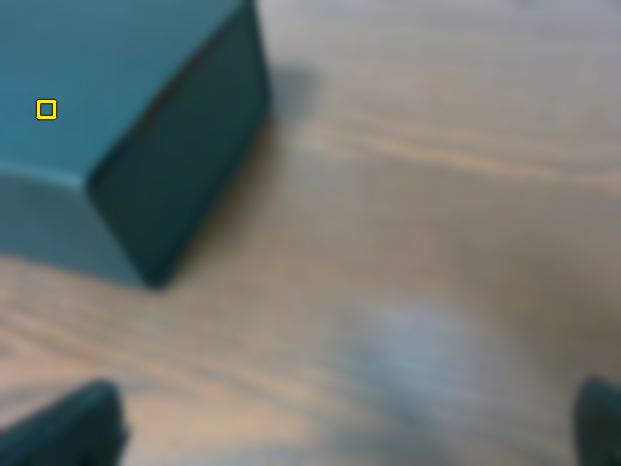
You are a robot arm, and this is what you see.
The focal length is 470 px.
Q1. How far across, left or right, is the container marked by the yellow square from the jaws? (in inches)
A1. left by 5.6

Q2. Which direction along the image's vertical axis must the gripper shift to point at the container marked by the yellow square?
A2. up

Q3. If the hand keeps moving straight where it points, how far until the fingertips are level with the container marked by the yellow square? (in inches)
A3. 6.1

